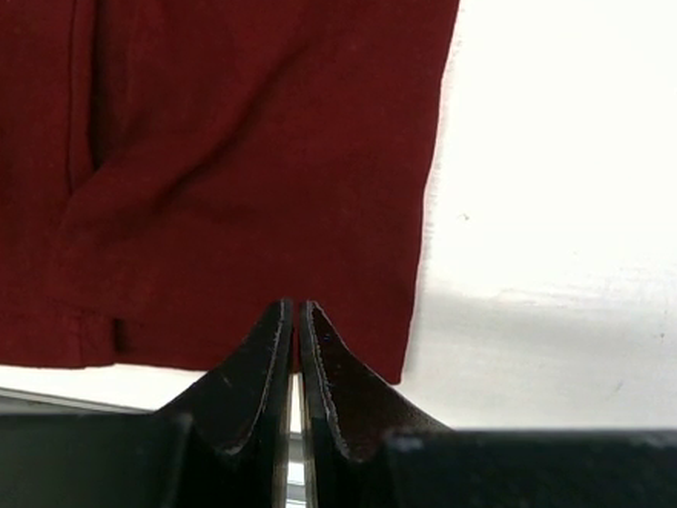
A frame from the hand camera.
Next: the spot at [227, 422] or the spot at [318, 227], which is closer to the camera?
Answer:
The spot at [227, 422]
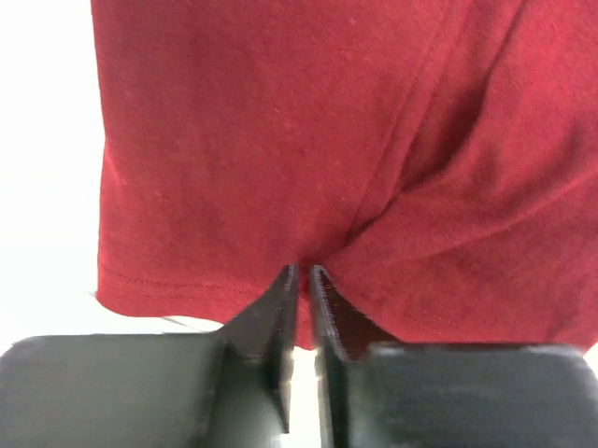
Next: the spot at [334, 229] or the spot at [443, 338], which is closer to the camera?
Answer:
The spot at [334, 229]
